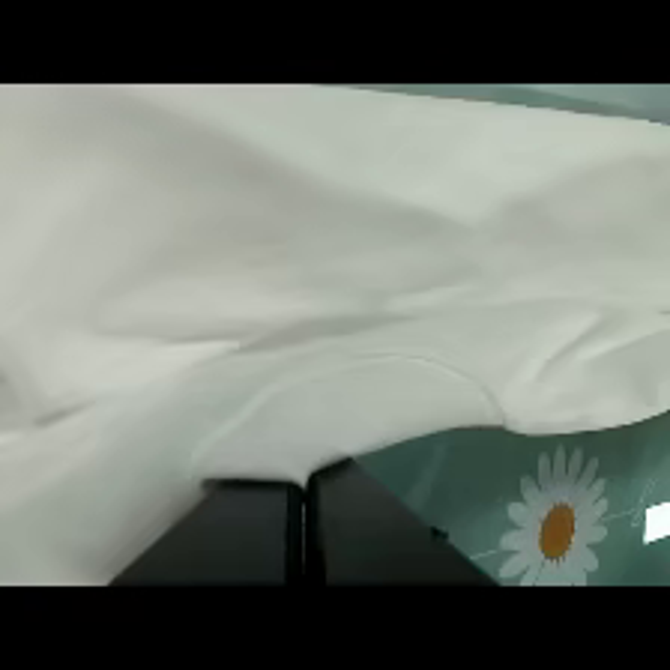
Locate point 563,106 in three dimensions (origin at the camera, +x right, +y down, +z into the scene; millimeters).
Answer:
(161, -154, 460)

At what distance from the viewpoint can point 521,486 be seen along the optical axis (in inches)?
18.52

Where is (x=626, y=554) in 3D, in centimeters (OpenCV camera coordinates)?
(23.9, 15.9, 54.6)

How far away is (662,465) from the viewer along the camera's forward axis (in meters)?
0.563

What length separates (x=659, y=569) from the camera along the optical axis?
57.3 centimetres

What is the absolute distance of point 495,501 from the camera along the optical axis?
0.457m

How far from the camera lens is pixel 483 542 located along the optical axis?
0.452 metres

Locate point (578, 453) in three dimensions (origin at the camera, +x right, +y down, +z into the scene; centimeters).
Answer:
(18.6, 7.5, 50.2)

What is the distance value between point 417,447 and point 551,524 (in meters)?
0.142

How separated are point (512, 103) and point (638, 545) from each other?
1.147 ft

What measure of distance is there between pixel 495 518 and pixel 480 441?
0.178 feet

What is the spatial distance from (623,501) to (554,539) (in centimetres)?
8.1

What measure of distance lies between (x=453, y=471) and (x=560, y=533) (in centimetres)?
12.1

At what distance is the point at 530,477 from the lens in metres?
0.475

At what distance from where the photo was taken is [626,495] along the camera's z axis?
539mm

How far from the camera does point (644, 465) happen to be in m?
0.549

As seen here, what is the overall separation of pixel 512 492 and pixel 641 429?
14.5cm

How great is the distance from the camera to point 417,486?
1.375ft
